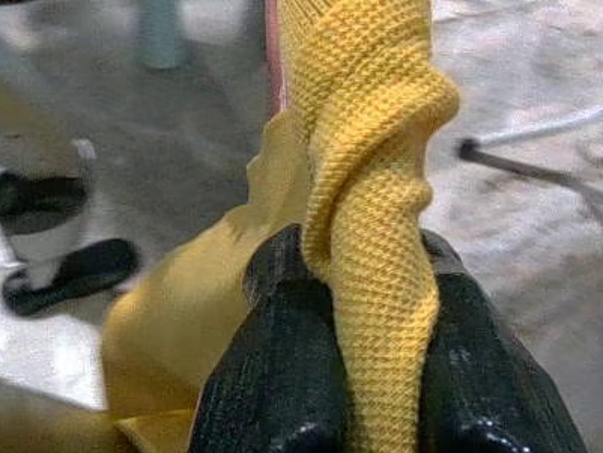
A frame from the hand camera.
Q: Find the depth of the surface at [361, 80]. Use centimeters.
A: 6.7cm or so.
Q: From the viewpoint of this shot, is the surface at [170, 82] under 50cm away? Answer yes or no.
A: no
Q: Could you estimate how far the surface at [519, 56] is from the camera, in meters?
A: Around 1.133m.
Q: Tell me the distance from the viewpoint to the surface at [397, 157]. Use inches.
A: I'd estimate 2.6in.
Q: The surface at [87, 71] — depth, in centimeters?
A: Maybe 98.6cm.
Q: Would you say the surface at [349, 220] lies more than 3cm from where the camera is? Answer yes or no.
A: yes
